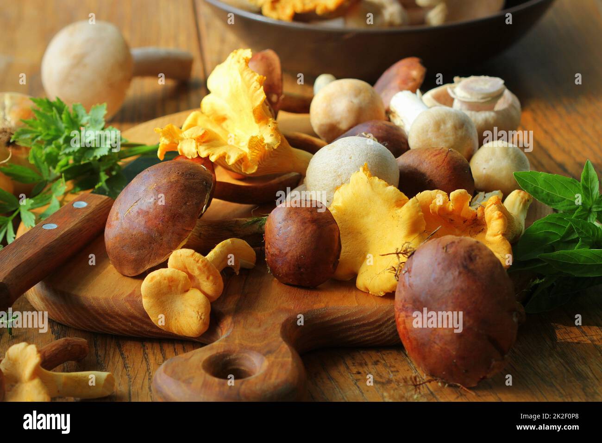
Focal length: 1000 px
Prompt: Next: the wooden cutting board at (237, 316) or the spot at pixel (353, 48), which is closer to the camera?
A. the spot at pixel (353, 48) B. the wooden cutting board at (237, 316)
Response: B

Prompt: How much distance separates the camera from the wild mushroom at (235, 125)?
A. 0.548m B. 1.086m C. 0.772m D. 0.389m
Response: A

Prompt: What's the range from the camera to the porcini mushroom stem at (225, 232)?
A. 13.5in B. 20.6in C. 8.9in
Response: B

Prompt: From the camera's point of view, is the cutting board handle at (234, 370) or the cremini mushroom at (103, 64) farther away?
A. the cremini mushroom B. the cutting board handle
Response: A

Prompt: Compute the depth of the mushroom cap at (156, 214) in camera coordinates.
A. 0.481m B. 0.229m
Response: A

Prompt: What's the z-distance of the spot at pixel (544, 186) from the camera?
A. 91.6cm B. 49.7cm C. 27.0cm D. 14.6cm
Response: B

